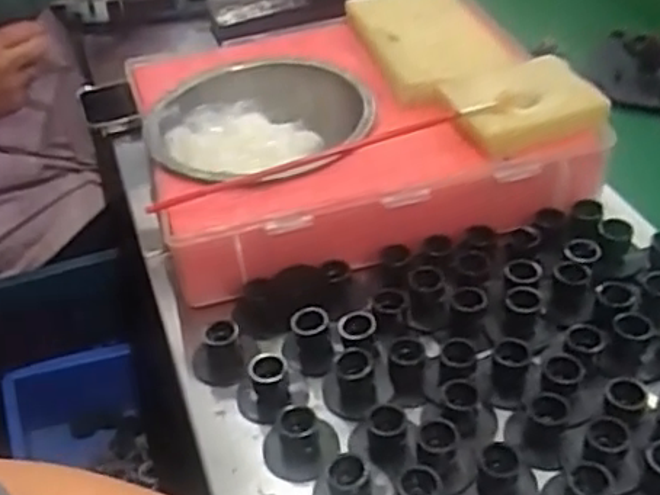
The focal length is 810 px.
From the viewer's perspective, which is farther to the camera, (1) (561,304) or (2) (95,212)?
(2) (95,212)

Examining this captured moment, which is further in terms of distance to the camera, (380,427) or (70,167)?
(70,167)

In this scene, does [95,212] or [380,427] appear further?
[95,212]

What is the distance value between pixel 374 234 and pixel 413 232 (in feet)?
0.09

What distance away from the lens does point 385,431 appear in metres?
0.42

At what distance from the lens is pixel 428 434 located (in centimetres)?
41.7

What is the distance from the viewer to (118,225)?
32.66 inches

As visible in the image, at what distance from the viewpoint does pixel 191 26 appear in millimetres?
854

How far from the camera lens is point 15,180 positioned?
817mm

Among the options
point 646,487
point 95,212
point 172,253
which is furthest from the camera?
point 95,212

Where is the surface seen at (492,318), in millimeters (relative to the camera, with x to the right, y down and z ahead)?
(99, 44, 497)

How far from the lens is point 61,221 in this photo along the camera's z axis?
0.84 meters

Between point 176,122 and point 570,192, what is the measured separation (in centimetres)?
28.7

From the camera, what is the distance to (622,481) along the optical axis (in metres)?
0.41

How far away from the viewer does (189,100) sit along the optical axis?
625 mm

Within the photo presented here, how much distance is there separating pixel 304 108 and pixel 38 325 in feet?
1.25

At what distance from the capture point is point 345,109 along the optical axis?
62.7cm

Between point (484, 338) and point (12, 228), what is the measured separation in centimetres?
53.6

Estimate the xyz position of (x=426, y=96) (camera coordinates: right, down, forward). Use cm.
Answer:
(6.8, -10.5, 58.2)

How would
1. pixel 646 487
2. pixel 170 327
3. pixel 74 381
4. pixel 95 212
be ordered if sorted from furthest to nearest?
1. pixel 95 212
2. pixel 74 381
3. pixel 170 327
4. pixel 646 487

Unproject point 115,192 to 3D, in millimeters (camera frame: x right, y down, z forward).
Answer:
(-230, -58, 868)

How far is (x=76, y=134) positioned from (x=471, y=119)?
1.644 feet

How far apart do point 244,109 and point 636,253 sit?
1.000ft
